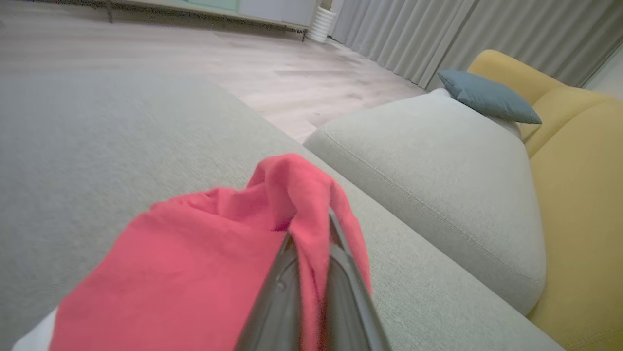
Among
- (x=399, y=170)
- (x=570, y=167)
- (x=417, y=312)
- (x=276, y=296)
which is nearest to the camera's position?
(x=276, y=296)

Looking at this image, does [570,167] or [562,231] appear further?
[570,167]

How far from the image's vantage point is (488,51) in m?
2.155

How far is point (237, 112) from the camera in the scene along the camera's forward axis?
15.72 inches

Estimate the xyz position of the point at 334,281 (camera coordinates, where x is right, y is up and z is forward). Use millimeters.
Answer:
(7, -25, 69)

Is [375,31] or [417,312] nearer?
[417,312]

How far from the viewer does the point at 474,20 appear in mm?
2667

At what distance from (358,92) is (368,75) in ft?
2.563

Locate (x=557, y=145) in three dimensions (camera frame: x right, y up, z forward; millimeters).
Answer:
(988, 202, 923)

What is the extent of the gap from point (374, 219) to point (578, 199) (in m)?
0.619

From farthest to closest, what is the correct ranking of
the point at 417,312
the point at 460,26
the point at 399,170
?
1. the point at 460,26
2. the point at 399,170
3. the point at 417,312

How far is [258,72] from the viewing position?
63.80 inches

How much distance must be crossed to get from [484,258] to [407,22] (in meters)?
3.641

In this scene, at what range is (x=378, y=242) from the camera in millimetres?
271

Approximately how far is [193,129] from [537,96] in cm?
268.3

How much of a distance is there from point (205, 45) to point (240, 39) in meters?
0.506

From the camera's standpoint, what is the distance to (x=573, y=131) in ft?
2.878

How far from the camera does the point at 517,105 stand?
4.057 ft

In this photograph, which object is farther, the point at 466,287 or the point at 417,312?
the point at 466,287

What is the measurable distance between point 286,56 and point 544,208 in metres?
2.137

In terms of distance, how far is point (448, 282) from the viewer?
267mm

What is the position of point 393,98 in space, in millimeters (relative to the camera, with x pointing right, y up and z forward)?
(789, 921, 2283)

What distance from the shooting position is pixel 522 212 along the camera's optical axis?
520mm
